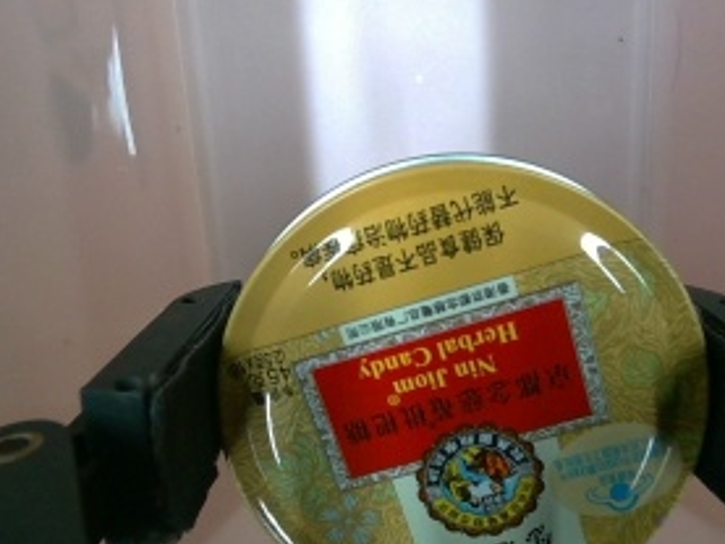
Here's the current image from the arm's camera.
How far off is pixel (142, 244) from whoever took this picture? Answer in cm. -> Around 18.8 cm
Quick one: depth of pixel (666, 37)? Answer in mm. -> Around 164 mm
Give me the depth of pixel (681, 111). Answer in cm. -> Around 16.8 cm
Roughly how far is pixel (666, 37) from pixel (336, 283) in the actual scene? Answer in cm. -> Around 15.3 cm
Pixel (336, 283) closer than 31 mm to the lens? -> No
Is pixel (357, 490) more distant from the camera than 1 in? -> Yes
